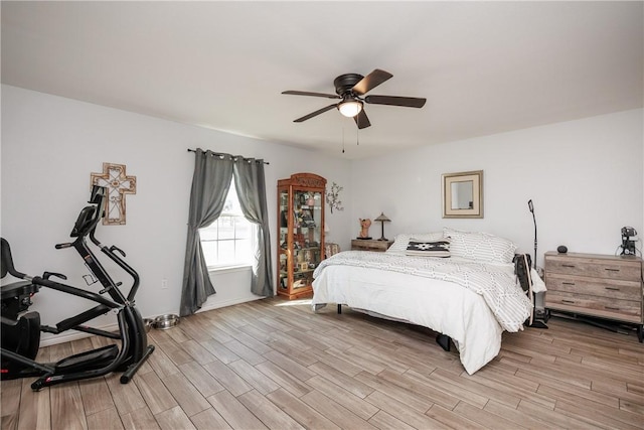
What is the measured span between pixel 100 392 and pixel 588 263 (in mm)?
4764

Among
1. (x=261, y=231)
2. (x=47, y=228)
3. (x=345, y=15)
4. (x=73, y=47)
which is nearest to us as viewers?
(x=345, y=15)

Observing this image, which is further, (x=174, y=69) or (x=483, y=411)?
(x=174, y=69)

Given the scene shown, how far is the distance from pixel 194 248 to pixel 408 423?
3.14m

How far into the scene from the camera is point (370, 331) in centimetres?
332

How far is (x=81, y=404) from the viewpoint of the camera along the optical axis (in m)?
2.05

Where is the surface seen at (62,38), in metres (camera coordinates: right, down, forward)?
(-1.78, -1.21, 2.03)

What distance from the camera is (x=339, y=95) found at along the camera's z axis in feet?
8.32

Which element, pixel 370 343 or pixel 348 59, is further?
pixel 370 343

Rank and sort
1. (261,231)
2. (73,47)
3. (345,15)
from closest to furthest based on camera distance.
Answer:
(345,15) → (73,47) → (261,231)

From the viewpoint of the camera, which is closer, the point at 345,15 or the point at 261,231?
the point at 345,15

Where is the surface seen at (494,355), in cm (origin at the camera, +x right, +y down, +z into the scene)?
(144, 118, 247)

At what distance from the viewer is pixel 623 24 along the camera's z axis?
1.85 metres

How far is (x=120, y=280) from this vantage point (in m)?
3.38

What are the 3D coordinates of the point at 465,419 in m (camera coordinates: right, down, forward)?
(0.92, 1.31, 1.89)

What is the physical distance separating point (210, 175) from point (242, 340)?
2194mm

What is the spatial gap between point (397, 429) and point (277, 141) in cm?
401

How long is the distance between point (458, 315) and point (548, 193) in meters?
2.51

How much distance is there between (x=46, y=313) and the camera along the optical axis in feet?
9.66

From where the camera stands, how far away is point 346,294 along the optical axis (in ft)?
11.7

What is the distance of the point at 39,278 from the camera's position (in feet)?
7.72

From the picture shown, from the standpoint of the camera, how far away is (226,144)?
14.0ft

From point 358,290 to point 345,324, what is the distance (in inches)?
18.5
